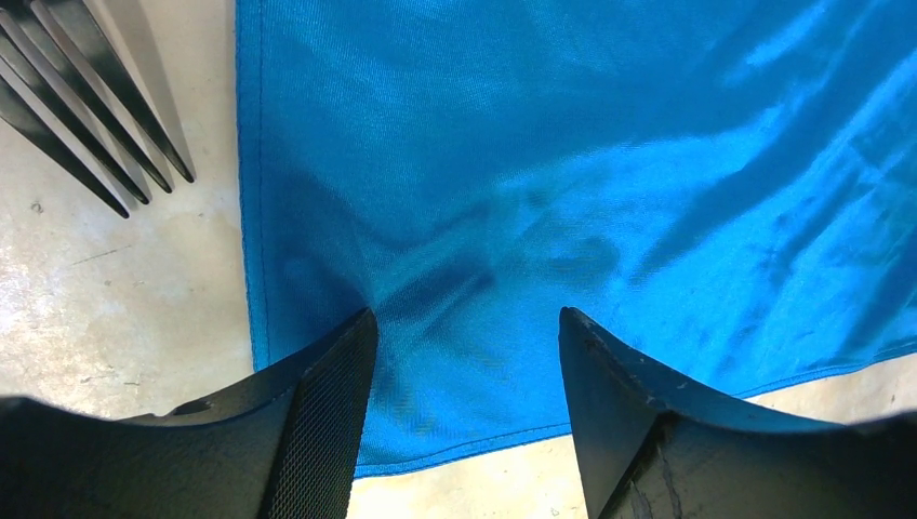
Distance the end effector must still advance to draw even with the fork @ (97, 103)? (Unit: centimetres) 1.3 cm
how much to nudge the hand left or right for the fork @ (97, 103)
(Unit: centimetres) left: 8.4 cm
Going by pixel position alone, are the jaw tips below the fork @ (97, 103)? yes
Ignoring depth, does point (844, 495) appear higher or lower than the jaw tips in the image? lower
